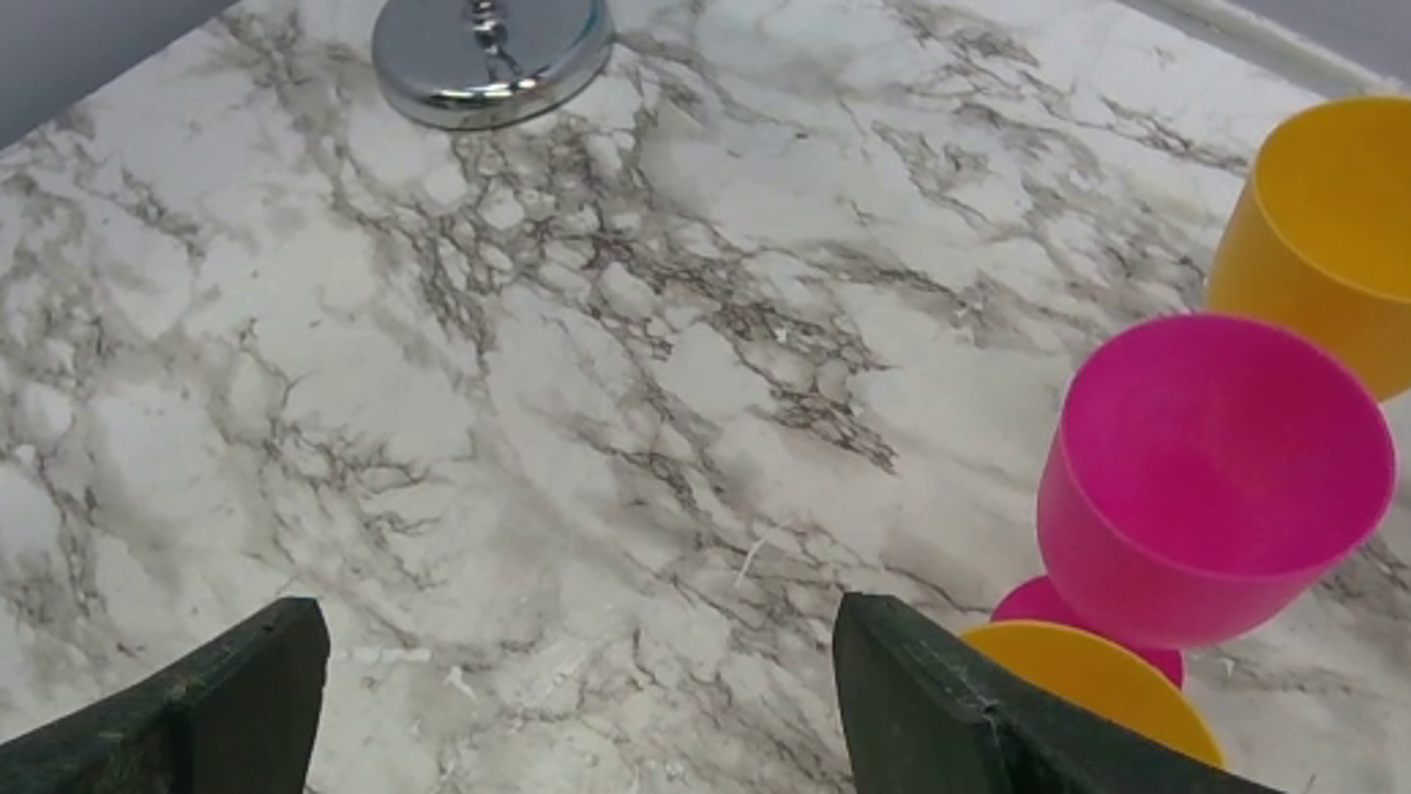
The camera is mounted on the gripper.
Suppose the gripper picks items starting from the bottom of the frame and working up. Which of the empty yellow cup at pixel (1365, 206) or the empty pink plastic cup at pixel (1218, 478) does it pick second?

the empty yellow cup

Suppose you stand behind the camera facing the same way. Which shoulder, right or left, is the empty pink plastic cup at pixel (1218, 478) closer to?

right

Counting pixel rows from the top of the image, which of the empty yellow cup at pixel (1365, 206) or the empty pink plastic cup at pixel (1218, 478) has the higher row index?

the empty pink plastic cup

